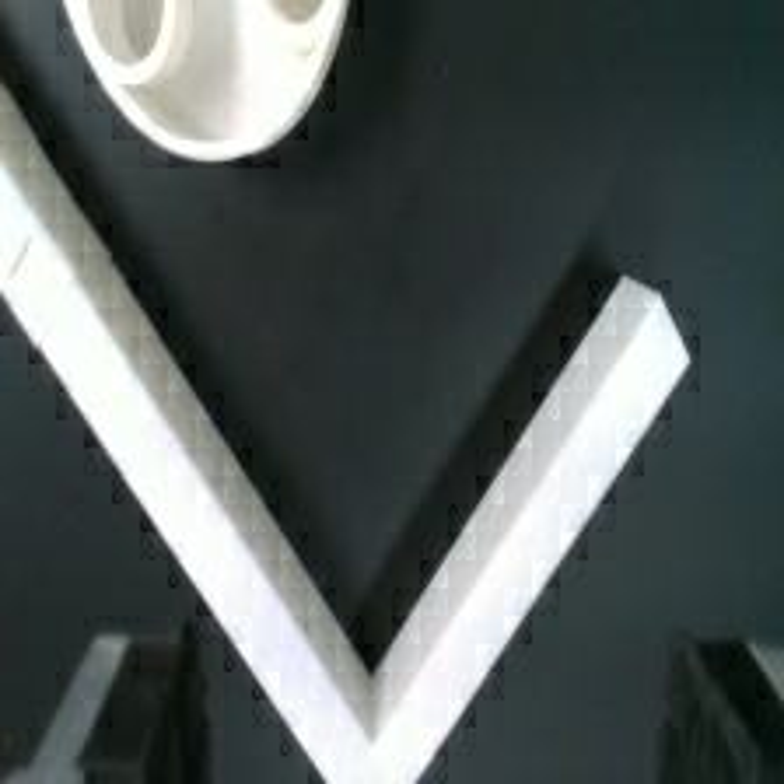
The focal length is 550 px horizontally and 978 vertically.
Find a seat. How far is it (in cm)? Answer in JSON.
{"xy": [218, 64], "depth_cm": 20.8}
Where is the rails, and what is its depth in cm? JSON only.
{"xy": [292, 614], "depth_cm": 21.7}
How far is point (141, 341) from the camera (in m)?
0.21
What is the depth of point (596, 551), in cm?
25.6
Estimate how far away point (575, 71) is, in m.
0.23
